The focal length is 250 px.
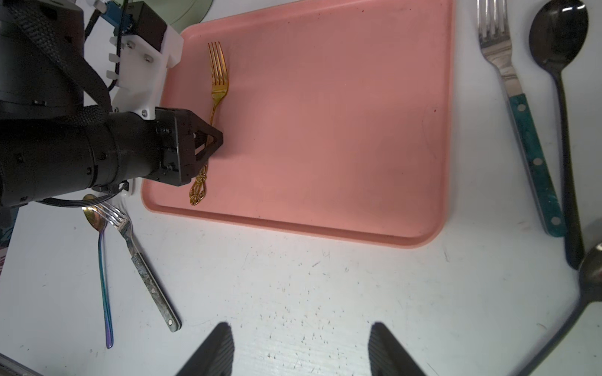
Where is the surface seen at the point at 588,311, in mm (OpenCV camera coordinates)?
(216, 87, 187)

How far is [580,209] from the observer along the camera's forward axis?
0.20 m

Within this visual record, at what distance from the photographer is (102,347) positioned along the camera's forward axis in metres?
0.34

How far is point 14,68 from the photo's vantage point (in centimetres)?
13.2

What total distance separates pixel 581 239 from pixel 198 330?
37.4 cm

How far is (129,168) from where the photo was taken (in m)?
0.21

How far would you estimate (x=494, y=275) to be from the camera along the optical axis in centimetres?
21.0

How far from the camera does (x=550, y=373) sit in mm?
187

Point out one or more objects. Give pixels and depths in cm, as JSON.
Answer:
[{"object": "tabletop", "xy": [327, 281], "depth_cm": 25.5}]

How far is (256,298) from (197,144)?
169 millimetres

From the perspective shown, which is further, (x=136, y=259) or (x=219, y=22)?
(x=219, y=22)

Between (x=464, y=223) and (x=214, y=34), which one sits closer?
(x=464, y=223)

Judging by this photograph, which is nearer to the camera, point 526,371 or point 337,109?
point 526,371

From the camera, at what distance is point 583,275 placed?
7.27 inches

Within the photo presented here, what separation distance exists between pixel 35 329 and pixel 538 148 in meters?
0.69

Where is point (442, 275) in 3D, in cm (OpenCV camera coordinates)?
(12.6, 7.3, 22.2)

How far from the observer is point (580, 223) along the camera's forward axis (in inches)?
7.81

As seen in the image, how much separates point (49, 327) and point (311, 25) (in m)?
0.57
